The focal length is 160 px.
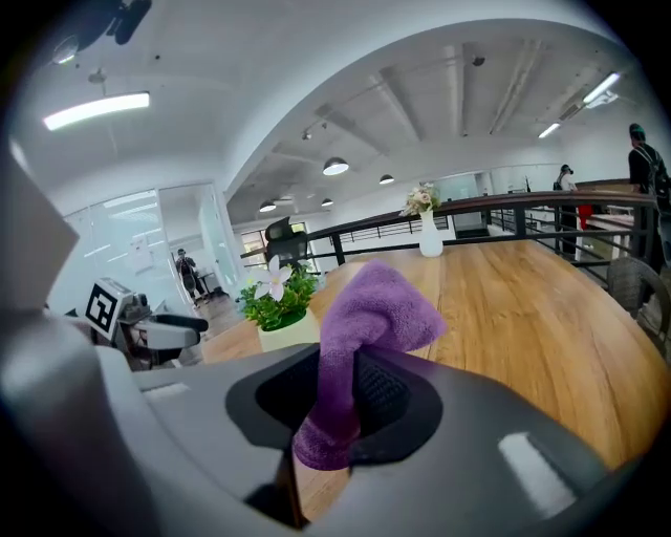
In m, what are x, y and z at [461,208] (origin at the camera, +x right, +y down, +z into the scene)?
(0.657, -0.299, 0.686)

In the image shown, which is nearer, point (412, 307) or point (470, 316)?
point (412, 307)

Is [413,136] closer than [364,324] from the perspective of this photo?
No

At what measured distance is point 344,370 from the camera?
8.7 centimetres

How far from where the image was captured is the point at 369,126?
3.575m

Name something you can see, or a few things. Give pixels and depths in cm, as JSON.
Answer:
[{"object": "cloth", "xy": [361, 337], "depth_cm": 9.3}, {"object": "potted plant", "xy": [279, 306], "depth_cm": 27.1}]

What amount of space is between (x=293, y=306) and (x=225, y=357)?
0.236 m

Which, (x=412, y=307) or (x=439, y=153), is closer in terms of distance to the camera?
(x=412, y=307)

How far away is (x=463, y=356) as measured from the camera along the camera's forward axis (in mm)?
186

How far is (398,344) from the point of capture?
97 millimetres

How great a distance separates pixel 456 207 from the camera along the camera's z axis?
69.5cm

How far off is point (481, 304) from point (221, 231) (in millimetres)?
3220

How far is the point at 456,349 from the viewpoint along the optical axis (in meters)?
0.203

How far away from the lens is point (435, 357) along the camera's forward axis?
20.6 centimetres

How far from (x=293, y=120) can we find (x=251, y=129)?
0.822 metres

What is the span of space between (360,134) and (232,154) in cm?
365.5

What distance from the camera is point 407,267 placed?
0.607m

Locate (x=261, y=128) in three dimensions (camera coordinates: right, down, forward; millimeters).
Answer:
(-878, -1578, 1392)
